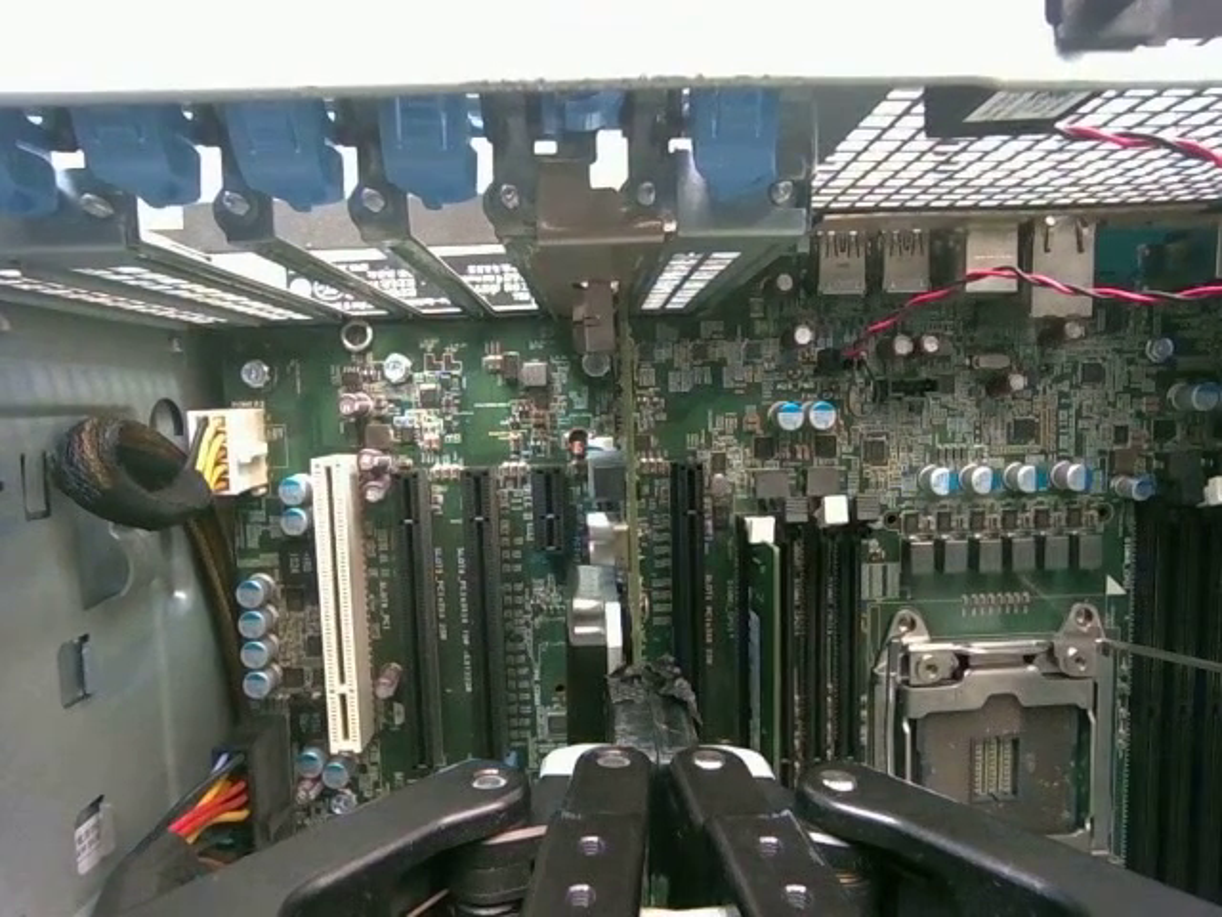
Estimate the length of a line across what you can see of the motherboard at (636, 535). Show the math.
Physical size ~ 27.3 cm
Endpoints: (240, 519), (1133, 557)
Apparent size = sqrt((1133 - 240)**2 + (557 - 519)**2) = 894 px
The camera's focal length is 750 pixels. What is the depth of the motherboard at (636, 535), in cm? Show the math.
Distance = focal length * physical size / apparent size = 750 * 27.3 / 894 = 22.9 cm
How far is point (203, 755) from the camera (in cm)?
21.5
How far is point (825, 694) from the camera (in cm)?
22.9
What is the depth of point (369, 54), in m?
0.071
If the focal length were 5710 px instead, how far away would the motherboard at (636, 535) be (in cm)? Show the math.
Distance = focal length * physical size / apparent size = 5710 * 27.3 / 894 = 174.4 cm
